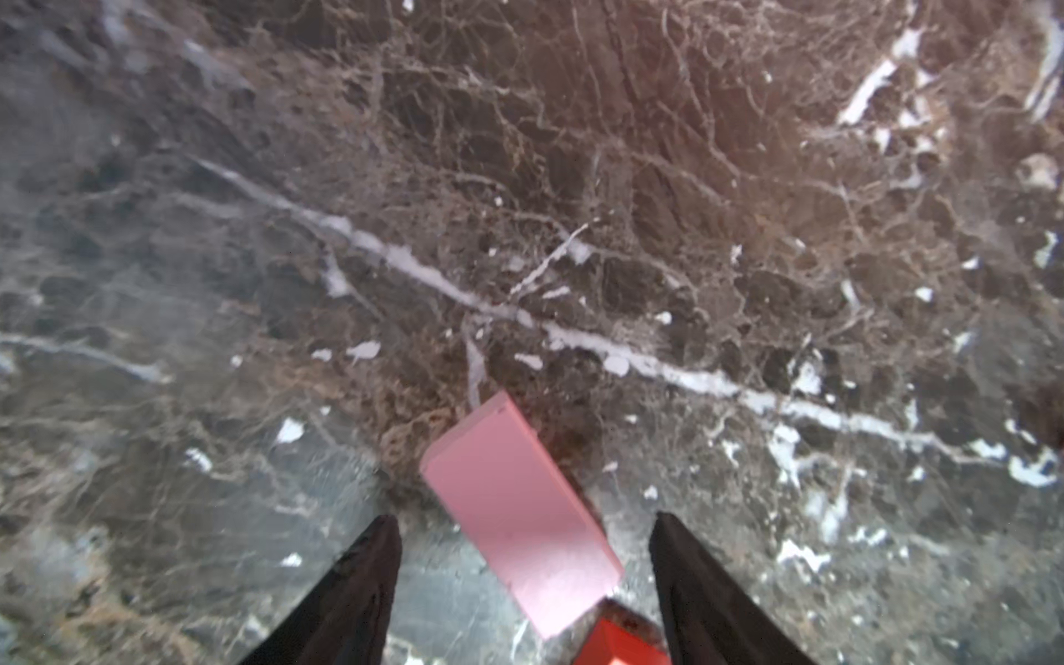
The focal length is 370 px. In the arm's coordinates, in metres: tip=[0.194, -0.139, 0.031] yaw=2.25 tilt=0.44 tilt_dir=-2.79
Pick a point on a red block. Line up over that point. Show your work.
Red block: at (622, 644)
Spot straight below the gripper: (520, 521)
Gap right in the picture ≈ 0.034 m
Gap up in the picture ≈ -0.044 m
Picture right, in the arm's axes = (cos(yaw), sin(yaw)) = (cos(2.25), sin(2.25)) = (-0.628, 0.778)
Picture up, in the arm's axes = (-sin(yaw), cos(yaw)) = (-0.778, -0.628)
Move = gap right * picture right + gap up * picture up = 0.034 * (-0.628, 0.778) + (-0.044) * (-0.778, -0.628) = (0.013, 0.054) m
Goal = tip + move = (0.194, -0.139) + (0.013, 0.054) = (0.207, -0.085) m
Distance to move = sqrt(0.013^2 + 0.054^2) = 0.056 m
Already lined up (within 0.02 m)? 0.056 >= 0.02, so no
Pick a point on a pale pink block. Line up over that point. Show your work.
Pale pink block: at (506, 489)
Spot straight below the gripper: (520, 521)
Gap right in the picture ≈ -0.004 m
Gap up in the picture ≈ 0.008 m
Picture right, in the arm's axes = (cos(yaw), sin(yaw)) = (cos(2.25), sin(2.25)) = (-0.628, 0.778)
Picture up, in the arm's axes = (-sin(yaw), cos(yaw)) = (-0.778, -0.628)
Move = gap right * picture right + gap up * picture up = -0.004 * (-0.628, 0.778) + 0.008 * (-0.778, -0.628) = (-0.004, -0.008) m
Goal = tip + move = (0.194, -0.139) + (-0.004, -0.008) = (0.190, -0.147) m
Distance to move = sqrt((-0.004)^2 + (-0.008)^2) = 0.009 m
Already lined up (within 0.02 m)? 0.009 < 0.02, so yes
